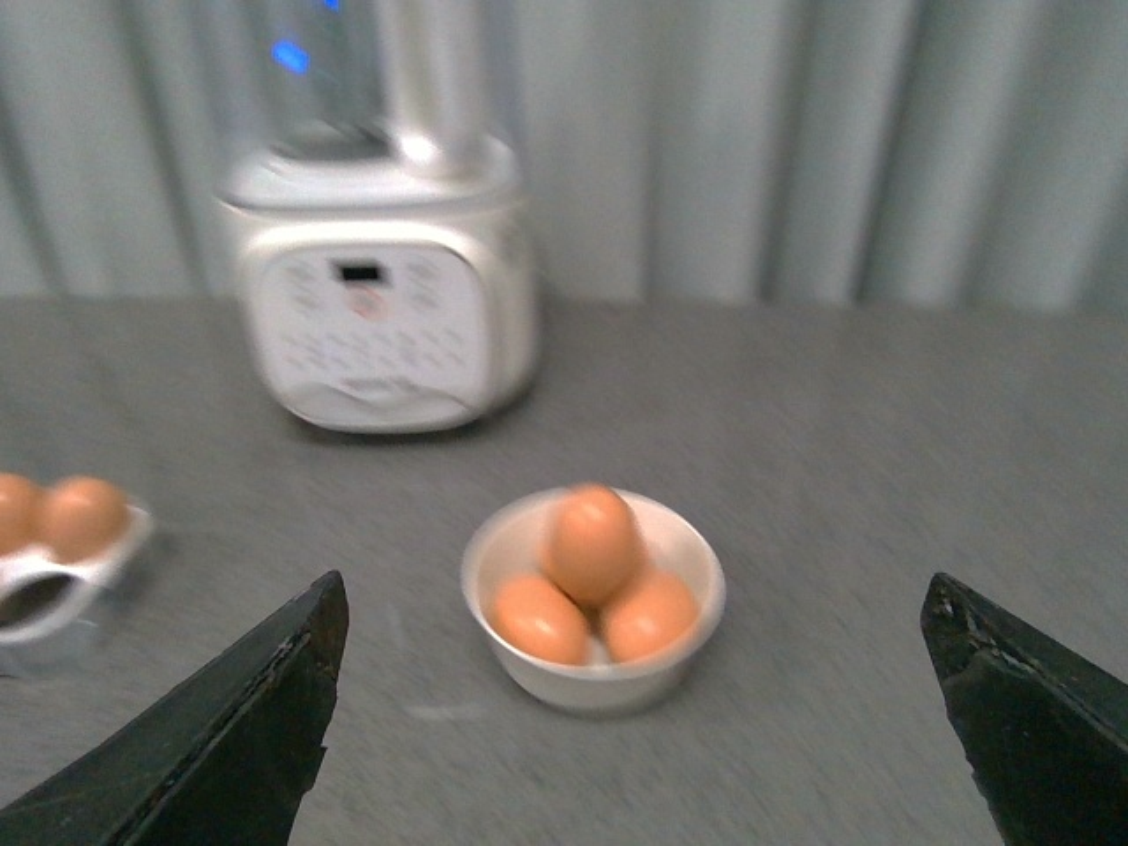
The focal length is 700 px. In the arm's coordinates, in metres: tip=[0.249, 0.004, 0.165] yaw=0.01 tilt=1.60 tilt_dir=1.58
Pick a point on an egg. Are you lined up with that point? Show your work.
Egg: at (534, 617)
Spot straight below the gripper: below the picture
Offset right in the picture ≈ -0.024 m
Offset up in the picture ≈ 0.157 m
Picture right, in the arm's axes = (cos(yaw), sin(yaw)) = (cos(0.01), sin(0.01)) = (1.000, 0.010)
Picture up, in the arm's axes = (-sin(yaw), cos(yaw)) = (-0.010, 1.000)
Move = offset right × picture right + offset up × picture up = -0.024 × (1.000, 0.010) + 0.157 × (-0.010, 1.000) = (-0.026, 0.157) m
Goal = tip + move = (0.249, 0.004) + (-0.026, 0.157) = (0.223, 0.161) m
Distance to move = √((-0.026)² + 0.157²) = 0.159 m
Lined up (within 0.02 m)? 0.159 ≥ 0.02, so no
